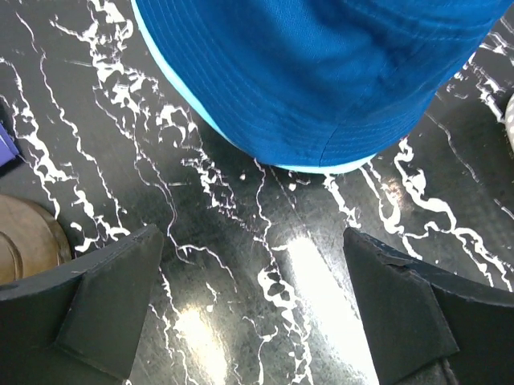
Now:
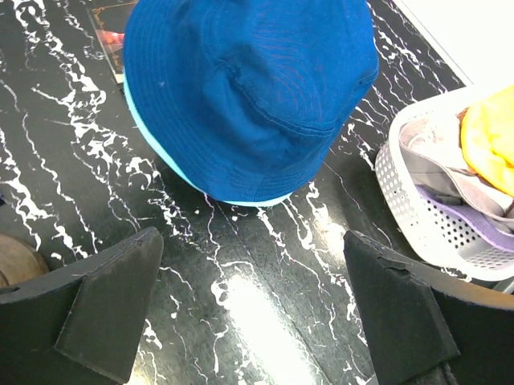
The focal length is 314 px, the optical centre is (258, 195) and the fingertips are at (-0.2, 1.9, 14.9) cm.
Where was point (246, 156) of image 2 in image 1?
[308, 92]
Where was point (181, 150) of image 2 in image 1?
[210, 87]
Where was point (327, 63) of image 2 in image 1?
out of view
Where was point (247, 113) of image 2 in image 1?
[310, 3]
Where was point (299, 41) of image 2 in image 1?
out of view
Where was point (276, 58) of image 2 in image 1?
out of view
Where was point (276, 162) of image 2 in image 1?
[359, 102]
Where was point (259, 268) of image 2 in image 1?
[322, 255]
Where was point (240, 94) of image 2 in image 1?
out of view
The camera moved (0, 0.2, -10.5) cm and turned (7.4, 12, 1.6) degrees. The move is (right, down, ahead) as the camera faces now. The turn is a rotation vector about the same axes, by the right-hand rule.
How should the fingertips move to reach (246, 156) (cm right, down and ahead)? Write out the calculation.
Same point in image 1: (308, 92)
Lens distortion: small
Without the rotation = (308, 92) rotated by (-7.4, -12, -1.6) degrees = (239, 136)
Disparity in y = 136 - 156 = -20 px
Pixels from centre = 136 - 195 = -59 px
Depth = (focal length × move down - pixels from centre × move ahead) / disparity = (314 × 0.2 - (-59) × (-10.5)) / (-20) = (62.8 - 619.5) / (-20) = -556.7 / (-20) = 27.8 cm
Right of the camera = (x - centre x) × depth / focal length = (246 - 258) × 27.8 / 314 = -1.1 cm
Down from the camera = (y - centre y) × depth / focal length = (156 - 195) × 27.8 / 314 = -3.5 cm
Offset = (right, down, depth) - fingertips = (-1.1, -3.5, 27.8) - (-0.2, 1.9, 14.9) = (-0.9, -5.4, 12.9) cm
Would the fingertips close on that exact spot? no
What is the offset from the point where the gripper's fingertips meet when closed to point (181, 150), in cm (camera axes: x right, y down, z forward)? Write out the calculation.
Same point in image 1: (210, 87)
Lens distortion: small
Without the rotation = (210, 87) rotated by (-7.4, -12, -1.6) degrees = (140, 128)
Disparity in x = 140 - 181 = -41 px
Pixels from centre = 140 - 258 = -118 px
Depth = (focal length × move right - pixels from centre × move ahead) / disparity = (314 × 0 - (-118) × (-10.5)) / (-41) = (0 - 1239) / (-41) = -1239 / (-41) = 30.2 cm
Right of the camera = (x - centre x) × depth / focal length = (181 - 258) × 30.2 / 314 = -7.4 cm
Down from the camera = (y - centre y) × depth / focal length = (150 - 195) × 30.2 / 314 = -4.3 cm
Offset = (right, down, depth) - fingertips = (-7.4, -4.3, 30.2) - (-0.2, 1.9, 14.9) = (-7.2, -6.2, 15.3) cm
Would the fingertips close on that exact spot? no
